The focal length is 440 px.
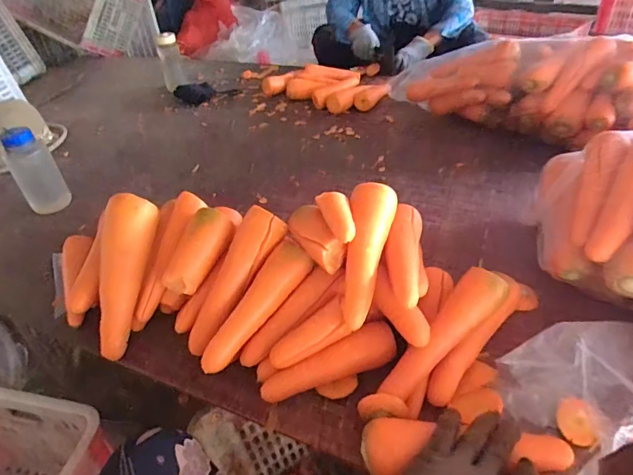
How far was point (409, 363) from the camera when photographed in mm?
516

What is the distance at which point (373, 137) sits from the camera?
1.046 metres

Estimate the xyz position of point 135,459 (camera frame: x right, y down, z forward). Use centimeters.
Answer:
(-17.6, 21.5, 41.7)

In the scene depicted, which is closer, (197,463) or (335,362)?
(197,463)

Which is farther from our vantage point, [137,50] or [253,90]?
[137,50]

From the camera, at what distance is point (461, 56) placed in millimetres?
1030

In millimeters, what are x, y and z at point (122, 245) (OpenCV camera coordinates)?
(-279, 12, 619)

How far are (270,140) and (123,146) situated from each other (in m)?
0.381

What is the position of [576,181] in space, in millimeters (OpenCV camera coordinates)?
(362, -78, 622)

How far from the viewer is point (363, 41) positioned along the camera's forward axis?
1420 mm

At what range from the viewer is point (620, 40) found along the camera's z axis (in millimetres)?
862

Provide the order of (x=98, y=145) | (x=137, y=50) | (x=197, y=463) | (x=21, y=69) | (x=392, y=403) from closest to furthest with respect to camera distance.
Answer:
1. (x=197, y=463)
2. (x=392, y=403)
3. (x=98, y=145)
4. (x=21, y=69)
5. (x=137, y=50)

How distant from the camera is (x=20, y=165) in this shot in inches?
31.40

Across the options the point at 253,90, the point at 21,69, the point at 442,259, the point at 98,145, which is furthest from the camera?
the point at 21,69

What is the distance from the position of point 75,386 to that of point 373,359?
77.9cm

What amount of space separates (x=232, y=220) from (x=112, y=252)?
0.175 m

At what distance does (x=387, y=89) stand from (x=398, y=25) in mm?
527

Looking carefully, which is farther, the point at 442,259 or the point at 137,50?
the point at 137,50

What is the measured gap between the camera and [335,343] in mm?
536

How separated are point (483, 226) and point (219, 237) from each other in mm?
451

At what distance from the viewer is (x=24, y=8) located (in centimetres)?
170.3

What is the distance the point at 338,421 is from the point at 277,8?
252.6 cm

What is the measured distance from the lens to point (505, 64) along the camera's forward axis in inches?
34.99
